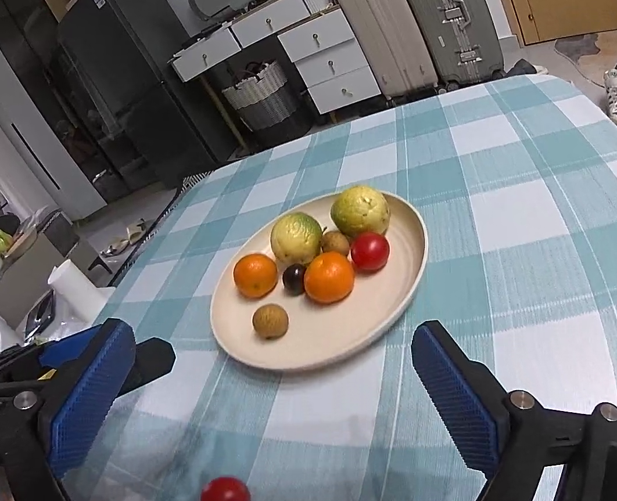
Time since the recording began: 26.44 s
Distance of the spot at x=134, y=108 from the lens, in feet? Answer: 7.2 feet.
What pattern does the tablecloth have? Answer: Checked, in blue-green and white
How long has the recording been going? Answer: The recording has been going for 26.44 s.
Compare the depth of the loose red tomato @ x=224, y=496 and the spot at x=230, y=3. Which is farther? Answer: The spot at x=230, y=3.
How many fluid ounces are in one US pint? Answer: 16 fluid ounces
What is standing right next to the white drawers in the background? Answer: Suitcases
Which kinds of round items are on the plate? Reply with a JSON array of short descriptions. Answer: ["yellow-green fruits", "orange fruits", "brown round items", "red tomato-like item", "dark round item"]
